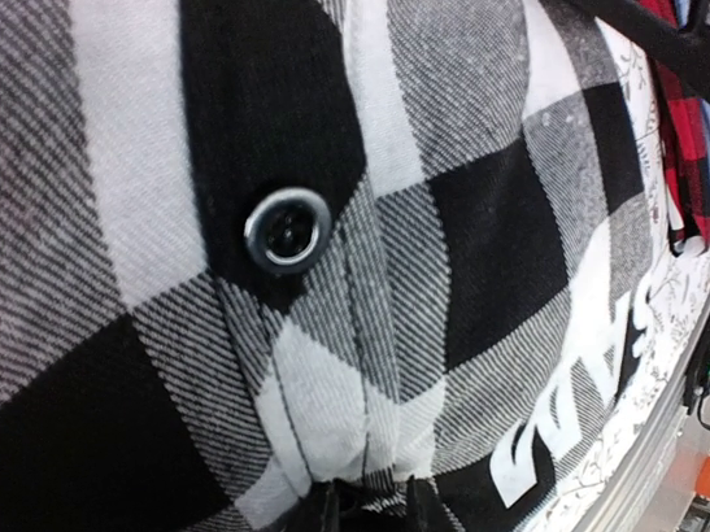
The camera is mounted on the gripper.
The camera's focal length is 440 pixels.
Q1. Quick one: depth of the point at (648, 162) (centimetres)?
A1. 21.3 cm or so.

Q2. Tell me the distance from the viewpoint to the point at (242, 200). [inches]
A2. Estimated at 2.5 in.

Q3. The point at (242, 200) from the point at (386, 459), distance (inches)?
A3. I'd say 2.4 in.

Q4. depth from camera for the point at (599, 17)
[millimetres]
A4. 97 mm or so.

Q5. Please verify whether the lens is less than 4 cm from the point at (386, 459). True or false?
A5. False

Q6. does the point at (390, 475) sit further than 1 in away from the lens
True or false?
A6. True

